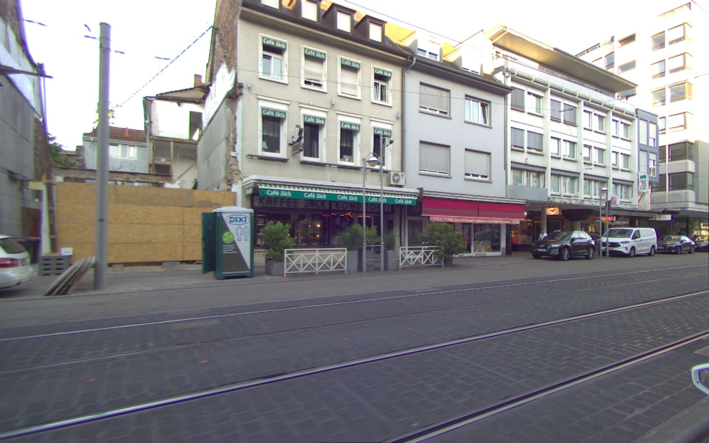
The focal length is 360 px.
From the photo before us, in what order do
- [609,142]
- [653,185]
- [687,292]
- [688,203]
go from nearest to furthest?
[687,292] → [609,142] → [688,203] → [653,185]

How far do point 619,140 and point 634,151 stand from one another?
2.24m

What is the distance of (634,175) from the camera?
33.9 meters

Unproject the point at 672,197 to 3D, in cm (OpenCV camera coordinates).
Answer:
(3573, -293, 4116)

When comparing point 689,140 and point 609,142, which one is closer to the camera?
point 609,142

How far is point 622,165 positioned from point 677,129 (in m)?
14.3

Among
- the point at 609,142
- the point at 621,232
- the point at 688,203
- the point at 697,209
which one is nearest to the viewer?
the point at 621,232

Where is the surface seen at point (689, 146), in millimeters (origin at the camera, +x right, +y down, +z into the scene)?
(37785, -8479, 41338)

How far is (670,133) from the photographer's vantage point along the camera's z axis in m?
41.3

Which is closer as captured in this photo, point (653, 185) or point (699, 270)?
point (699, 270)

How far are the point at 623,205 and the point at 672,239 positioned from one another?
13.3 ft

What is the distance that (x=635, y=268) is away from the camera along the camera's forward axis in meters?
13.1

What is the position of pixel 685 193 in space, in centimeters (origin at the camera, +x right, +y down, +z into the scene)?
(3640, -322, 4037)

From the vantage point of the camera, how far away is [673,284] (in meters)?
9.33

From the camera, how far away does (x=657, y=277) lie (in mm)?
10716

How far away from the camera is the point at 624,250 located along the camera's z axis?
24.2 m

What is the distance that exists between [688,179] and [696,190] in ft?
4.92

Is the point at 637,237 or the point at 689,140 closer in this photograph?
the point at 637,237

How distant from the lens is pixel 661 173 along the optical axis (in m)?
42.0

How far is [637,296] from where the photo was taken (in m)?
7.54

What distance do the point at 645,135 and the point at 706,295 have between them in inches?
1394

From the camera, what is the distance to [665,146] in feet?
138

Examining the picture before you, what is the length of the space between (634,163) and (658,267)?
1036 inches
